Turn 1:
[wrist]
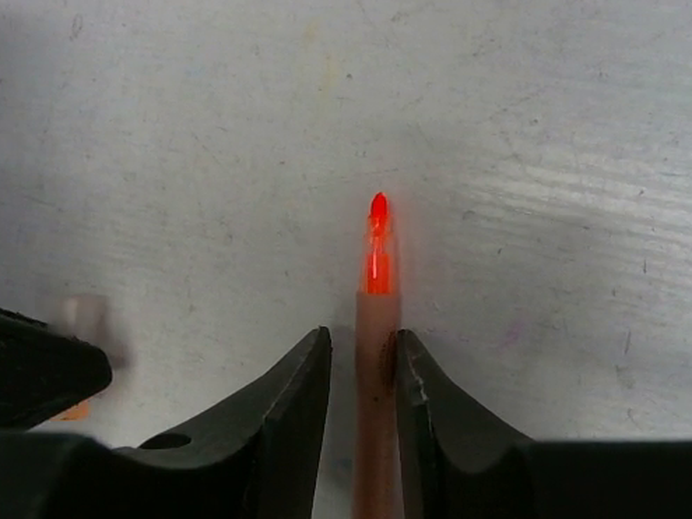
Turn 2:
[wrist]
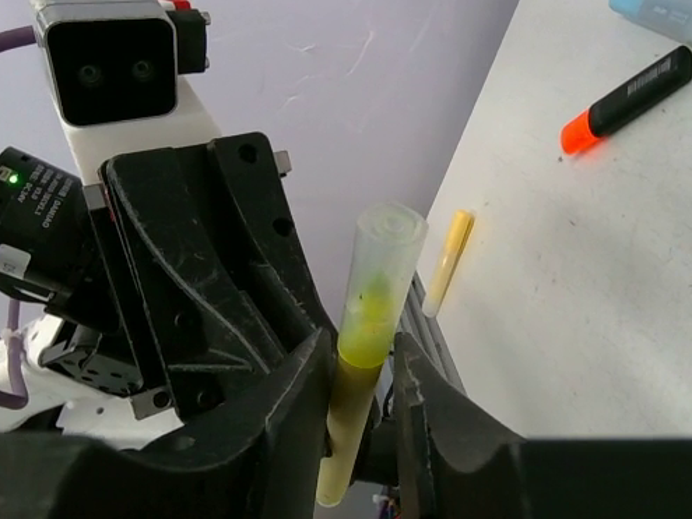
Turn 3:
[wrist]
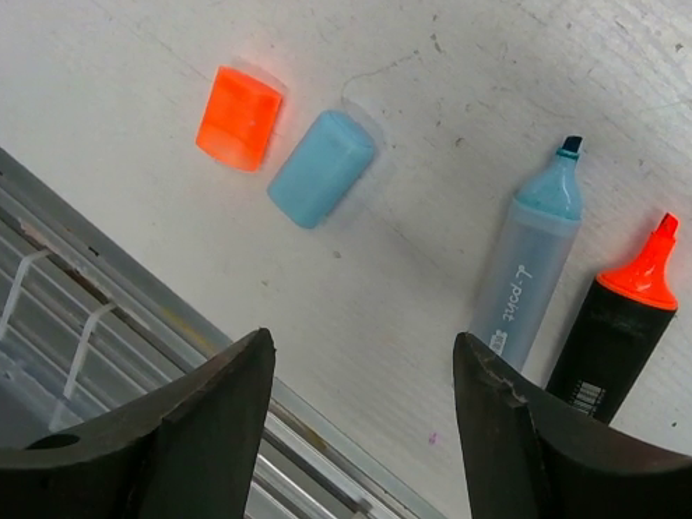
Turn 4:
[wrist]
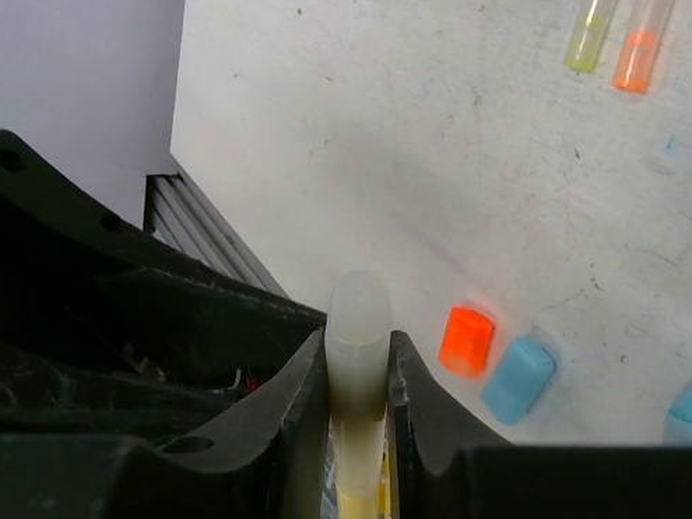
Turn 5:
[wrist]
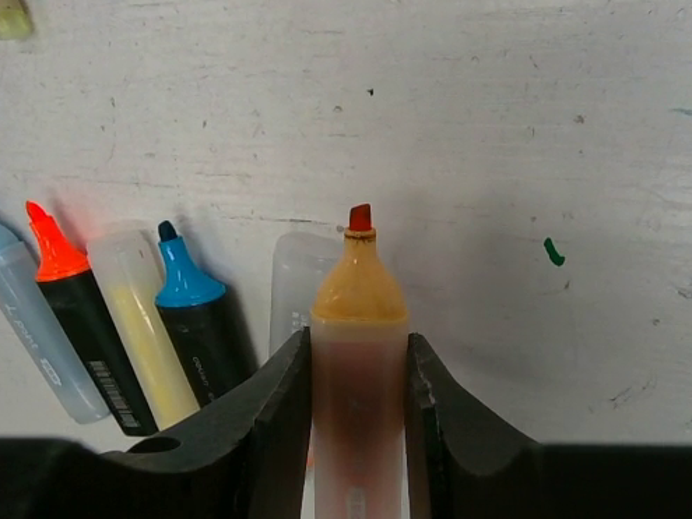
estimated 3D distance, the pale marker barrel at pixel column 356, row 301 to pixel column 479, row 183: 5 cm.
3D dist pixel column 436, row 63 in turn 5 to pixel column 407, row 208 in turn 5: 4 cm.
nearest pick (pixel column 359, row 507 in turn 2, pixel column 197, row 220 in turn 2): Pixel column 197, row 220 in turn 2.
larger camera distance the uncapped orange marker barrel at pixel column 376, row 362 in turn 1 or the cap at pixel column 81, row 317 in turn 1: The cap.
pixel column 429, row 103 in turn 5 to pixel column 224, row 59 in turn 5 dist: 6 cm.
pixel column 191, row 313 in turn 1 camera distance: 17 cm.
